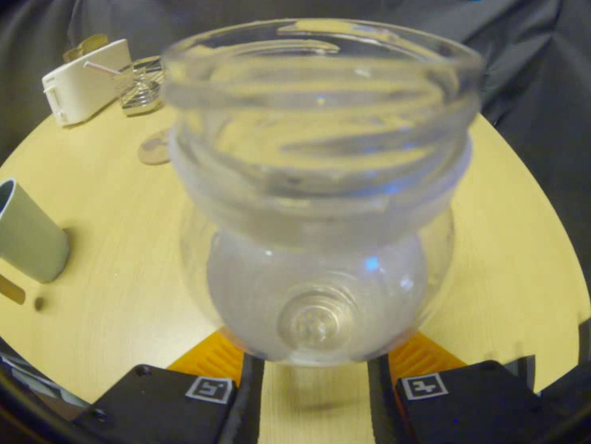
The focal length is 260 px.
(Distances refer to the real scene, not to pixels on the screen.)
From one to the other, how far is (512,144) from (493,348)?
91.8 cm

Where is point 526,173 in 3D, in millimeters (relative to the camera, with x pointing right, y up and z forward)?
(372, 89, 297)

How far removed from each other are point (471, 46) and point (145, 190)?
2.974 feet

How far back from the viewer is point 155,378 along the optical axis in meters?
0.07

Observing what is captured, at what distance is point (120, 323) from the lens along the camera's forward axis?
0.19 meters

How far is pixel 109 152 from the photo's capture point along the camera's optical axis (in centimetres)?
32.7

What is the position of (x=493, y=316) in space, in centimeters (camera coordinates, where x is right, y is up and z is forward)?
(18.5, -10.7, 18.2)

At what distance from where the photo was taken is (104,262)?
0.728 feet

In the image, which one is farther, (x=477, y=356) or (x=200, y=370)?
(x=477, y=356)

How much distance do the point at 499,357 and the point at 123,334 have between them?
1.137 feet

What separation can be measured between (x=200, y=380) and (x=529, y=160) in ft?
3.42

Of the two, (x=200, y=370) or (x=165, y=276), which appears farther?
(x=165, y=276)

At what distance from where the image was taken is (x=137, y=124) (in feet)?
1.21

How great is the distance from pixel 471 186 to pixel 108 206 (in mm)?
455

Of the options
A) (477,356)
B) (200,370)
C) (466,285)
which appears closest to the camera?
(200,370)

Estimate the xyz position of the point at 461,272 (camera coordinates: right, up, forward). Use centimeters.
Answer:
(15.8, -5.8, 21.3)

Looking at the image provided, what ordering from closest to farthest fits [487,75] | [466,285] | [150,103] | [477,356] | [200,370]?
1. [200,370]
2. [477,356]
3. [466,285]
4. [150,103]
5. [487,75]

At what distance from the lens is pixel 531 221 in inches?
9.59

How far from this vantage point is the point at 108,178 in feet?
0.96

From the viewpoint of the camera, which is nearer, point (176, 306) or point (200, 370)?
point (200, 370)

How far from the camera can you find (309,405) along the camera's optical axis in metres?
0.15

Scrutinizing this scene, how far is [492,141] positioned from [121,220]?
1.865ft

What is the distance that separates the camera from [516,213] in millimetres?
252
